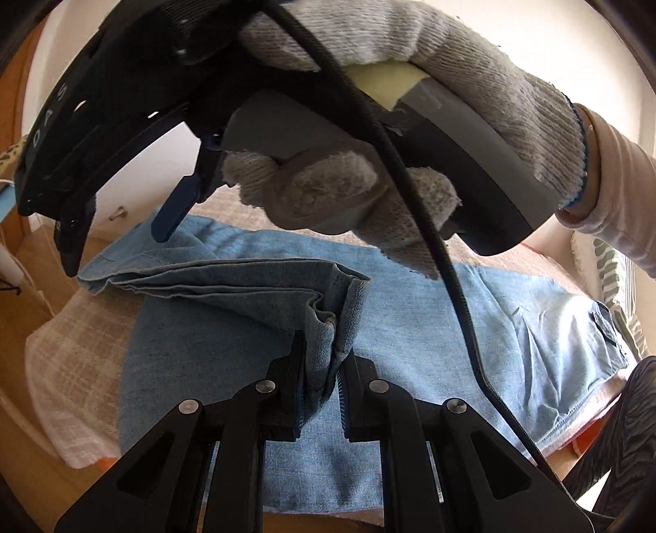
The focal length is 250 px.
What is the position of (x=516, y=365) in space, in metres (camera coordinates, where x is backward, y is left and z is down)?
(-0.178, -0.187, 0.090)

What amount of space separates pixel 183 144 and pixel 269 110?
2.327 ft

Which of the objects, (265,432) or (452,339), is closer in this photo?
(265,432)

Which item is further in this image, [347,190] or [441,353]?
[441,353]

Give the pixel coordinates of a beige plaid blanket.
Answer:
[74,349]

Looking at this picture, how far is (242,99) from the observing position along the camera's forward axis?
61mm

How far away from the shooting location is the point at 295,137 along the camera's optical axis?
0.204 ft

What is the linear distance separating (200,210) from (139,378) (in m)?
0.26

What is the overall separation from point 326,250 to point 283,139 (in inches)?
8.05

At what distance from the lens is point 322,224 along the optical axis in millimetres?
70

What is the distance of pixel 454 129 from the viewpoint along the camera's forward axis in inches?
2.10

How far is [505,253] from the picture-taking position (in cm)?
47.4

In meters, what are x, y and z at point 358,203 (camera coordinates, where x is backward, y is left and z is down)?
(-0.065, -0.009, -0.019)

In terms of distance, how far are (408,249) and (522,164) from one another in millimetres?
46

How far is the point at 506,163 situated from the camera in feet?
0.17

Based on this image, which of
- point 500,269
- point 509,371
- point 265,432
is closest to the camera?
point 265,432

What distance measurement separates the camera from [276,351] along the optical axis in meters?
0.14

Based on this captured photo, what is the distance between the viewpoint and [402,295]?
231 millimetres
